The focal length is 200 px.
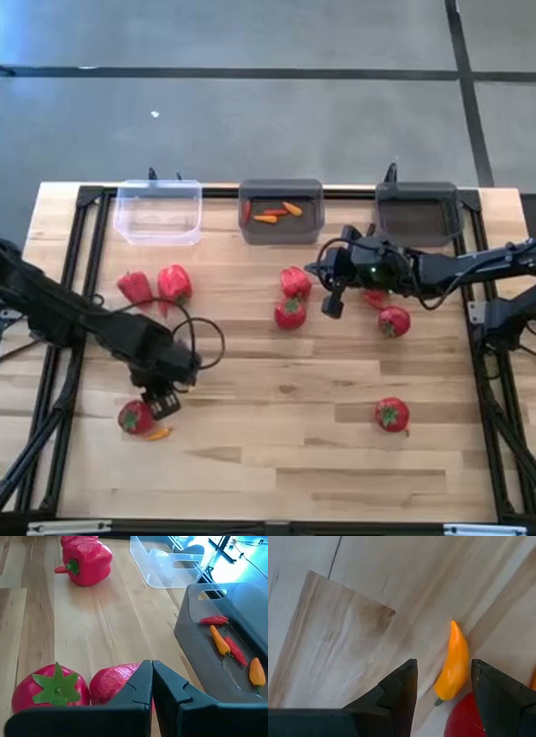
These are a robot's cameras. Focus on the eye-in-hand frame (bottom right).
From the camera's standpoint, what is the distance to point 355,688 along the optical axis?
0.129 meters

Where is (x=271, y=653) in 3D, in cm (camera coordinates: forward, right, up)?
(11.3, -6.7, -0.9)

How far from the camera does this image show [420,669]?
0.124 m

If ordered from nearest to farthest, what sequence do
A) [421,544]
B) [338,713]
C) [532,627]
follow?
1. [338,713]
2. [421,544]
3. [532,627]

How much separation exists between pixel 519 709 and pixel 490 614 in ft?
0.210

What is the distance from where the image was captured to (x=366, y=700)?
0.208 ft

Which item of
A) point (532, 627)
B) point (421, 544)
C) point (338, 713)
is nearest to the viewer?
point (338, 713)

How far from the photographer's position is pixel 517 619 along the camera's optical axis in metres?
0.110

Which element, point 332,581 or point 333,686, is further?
point 333,686

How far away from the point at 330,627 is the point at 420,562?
0.182 feet

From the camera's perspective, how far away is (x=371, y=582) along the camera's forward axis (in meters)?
0.097

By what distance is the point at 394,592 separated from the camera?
10.0 centimetres

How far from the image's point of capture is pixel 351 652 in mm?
115

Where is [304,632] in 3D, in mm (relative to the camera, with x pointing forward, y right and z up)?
(108, -49, 2)

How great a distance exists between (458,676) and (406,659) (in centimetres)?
3.3

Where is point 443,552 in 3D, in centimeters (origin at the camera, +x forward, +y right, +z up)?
(9.1, 2.0, 3.9)

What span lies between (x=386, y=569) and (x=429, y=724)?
119 millimetres

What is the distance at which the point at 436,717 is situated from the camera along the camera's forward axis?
0.148 metres

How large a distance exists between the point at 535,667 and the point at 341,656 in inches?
5.08

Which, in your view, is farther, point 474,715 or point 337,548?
point 474,715

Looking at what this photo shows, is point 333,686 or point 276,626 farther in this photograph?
point 333,686

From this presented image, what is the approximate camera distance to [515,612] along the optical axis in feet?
0.354

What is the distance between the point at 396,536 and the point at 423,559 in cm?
1.5
